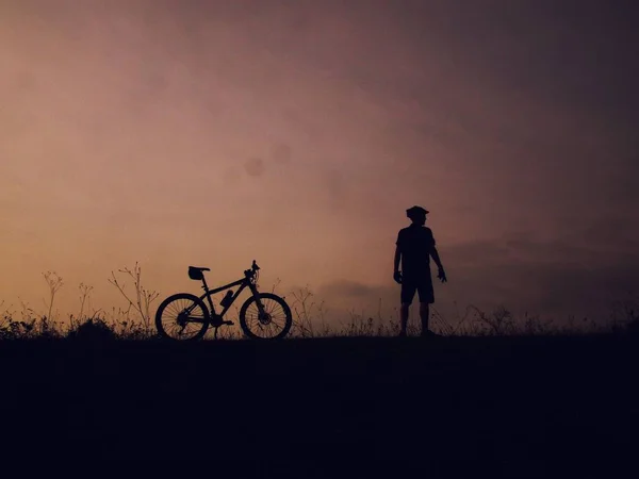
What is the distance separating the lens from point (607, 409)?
23.7 feet

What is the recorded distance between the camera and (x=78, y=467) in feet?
19.2

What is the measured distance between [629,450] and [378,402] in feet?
9.19

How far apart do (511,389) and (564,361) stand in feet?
5.98

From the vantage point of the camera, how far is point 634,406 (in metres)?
7.36

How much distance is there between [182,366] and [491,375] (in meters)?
4.61

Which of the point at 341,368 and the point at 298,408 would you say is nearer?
the point at 298,408

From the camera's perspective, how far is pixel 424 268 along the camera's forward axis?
13039mm

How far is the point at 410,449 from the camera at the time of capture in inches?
239

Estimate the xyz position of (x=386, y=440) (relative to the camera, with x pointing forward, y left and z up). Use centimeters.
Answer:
(627, -72, -217)

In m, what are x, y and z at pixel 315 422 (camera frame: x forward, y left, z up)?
(6.72, 0.04, -2.12)

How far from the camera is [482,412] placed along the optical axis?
7.06 meters

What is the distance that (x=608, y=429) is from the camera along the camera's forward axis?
263 inches

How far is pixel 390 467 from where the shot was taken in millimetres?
5688

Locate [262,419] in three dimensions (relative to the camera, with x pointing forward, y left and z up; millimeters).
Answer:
(6766, 665, -2105)

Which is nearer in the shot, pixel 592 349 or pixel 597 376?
pixel 597 376

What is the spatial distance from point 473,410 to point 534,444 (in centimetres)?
95

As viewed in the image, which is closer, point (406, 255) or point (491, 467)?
point (491, 467)

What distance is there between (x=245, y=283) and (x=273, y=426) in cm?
694

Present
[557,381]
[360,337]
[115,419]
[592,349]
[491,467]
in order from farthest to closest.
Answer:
[360,337] → [592,349] → [557,381] → [115,419] → [491,467]

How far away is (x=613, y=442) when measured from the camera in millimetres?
6391

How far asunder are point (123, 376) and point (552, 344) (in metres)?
7.38

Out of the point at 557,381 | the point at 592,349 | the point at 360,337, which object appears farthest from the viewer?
the point at 360,337
